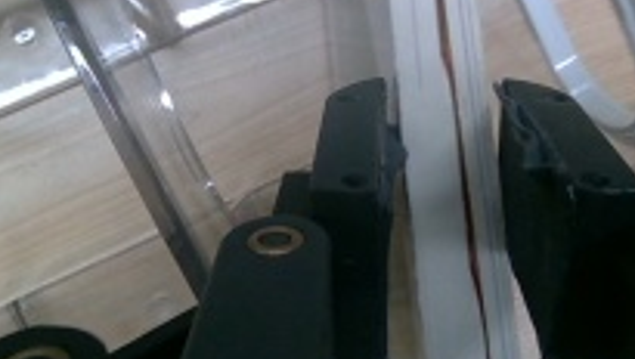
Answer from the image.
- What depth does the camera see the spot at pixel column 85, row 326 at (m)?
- 0.230 m
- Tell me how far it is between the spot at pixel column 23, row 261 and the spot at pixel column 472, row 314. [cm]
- 17.4 cm
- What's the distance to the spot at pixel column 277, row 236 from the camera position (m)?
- 0.077 m
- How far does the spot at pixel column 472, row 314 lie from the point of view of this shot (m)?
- 0.099 m
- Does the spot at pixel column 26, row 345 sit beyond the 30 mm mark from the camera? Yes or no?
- yes
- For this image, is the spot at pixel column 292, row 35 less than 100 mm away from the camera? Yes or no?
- no
